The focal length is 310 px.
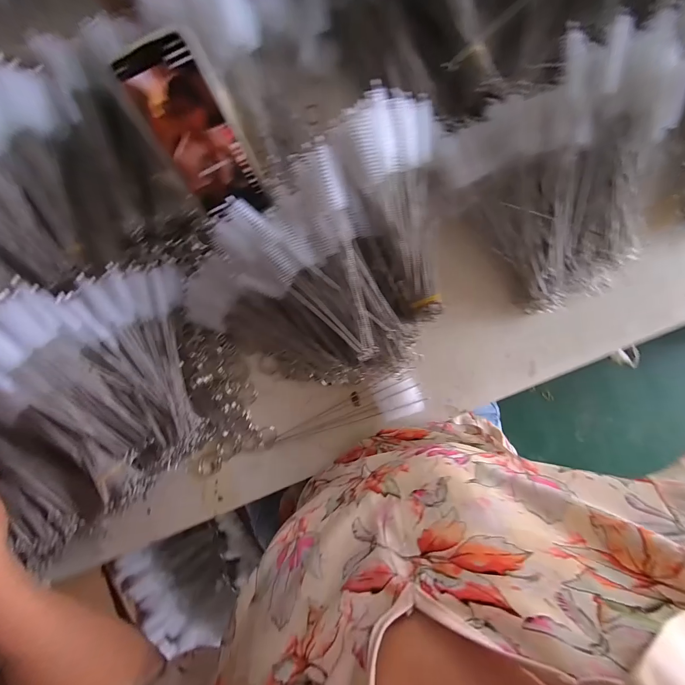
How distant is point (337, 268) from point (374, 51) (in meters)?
0.252

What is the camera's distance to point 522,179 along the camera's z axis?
0.321m

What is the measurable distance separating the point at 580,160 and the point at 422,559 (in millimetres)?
382

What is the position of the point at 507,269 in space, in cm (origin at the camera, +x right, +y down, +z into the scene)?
(19.0, -8.3, 36.0)

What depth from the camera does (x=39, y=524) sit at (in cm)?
36.2

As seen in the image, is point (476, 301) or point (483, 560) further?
point (476, 301)

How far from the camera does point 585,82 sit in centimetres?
27.7

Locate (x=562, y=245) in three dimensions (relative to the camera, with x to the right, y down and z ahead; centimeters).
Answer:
(23.5, -10.4, 33.6)

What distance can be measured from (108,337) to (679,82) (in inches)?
23.95

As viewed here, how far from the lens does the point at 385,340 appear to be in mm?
333

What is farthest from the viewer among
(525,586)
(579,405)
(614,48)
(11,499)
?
(579,405)

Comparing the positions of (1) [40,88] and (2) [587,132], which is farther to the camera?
(1) [40,88]

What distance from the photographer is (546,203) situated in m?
0.328

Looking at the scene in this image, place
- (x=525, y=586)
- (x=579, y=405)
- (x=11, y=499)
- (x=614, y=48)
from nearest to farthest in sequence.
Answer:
(x=525, y=586), (x=614, y=48), (x=11, y=499), (x=579, y=405)

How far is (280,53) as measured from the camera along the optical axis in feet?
1.174

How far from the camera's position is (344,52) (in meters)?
0.366

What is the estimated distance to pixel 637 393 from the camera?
1.007 m

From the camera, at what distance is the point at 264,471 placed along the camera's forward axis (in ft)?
1.279

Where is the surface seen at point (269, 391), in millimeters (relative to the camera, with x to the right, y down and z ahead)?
(-91, 61, 390)

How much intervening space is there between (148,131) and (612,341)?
548 mm

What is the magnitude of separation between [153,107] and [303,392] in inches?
12.56

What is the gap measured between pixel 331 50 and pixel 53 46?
0.291 meters

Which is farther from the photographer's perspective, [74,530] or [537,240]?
[74,530]
